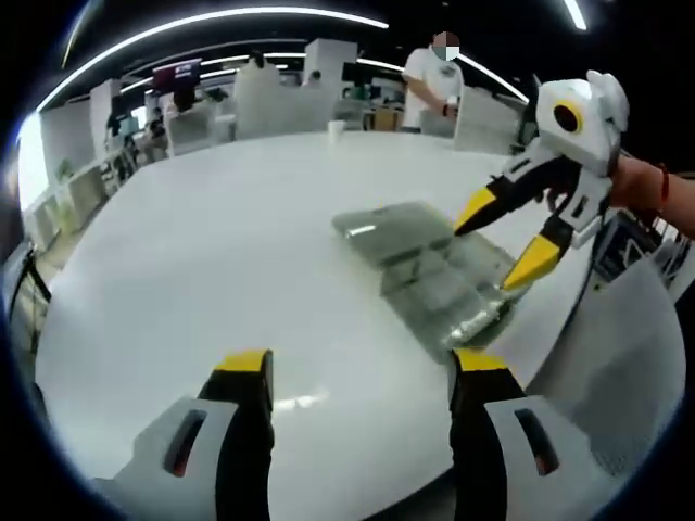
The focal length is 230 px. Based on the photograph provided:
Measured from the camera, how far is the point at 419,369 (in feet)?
0.618

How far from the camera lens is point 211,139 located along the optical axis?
5.057 ft

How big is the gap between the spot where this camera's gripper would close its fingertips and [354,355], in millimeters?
84

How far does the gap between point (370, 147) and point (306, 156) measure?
0.284 meters

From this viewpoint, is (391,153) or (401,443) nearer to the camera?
(401,443)

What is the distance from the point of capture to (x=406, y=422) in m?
0.148

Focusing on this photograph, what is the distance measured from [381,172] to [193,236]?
1.546 feet

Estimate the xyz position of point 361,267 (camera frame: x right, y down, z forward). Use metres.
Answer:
(0.005, 0.018, 0.291)

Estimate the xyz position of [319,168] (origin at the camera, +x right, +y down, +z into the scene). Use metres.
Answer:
(-0.097, -0.220, 0.568)

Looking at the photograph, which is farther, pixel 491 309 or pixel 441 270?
pixel 441 270

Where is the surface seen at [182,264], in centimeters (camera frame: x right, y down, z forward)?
(-24.8, 1.5, 26.0)

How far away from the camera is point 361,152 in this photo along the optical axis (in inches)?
29.00

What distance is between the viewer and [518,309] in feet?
0.813

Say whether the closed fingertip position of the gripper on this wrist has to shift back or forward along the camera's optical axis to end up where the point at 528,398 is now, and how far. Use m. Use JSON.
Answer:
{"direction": "back", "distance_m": 0.072}

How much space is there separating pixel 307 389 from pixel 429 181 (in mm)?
552

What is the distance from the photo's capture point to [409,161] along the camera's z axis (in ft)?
2.351

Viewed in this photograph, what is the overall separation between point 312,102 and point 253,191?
96.4cm

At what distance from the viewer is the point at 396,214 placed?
0.365 m

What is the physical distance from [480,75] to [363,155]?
5.080 m

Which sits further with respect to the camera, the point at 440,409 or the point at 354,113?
the point at 354,113

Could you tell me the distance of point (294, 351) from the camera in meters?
0.194

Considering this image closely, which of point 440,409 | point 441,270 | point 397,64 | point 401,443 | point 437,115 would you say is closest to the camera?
point 401,443

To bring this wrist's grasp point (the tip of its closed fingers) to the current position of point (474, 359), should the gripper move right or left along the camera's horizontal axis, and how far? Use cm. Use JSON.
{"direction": "right", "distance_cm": 5.7}

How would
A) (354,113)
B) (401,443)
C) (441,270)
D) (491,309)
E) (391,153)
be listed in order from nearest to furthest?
(401,443) → (491,309) → (441,270) → (391,153) → (354,113)

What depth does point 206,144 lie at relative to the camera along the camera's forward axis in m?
1.547

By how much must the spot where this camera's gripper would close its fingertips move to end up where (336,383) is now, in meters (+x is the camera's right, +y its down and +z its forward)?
(-0.015, 0.060, 0.050)

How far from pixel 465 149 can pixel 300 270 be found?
122.1 centimetres
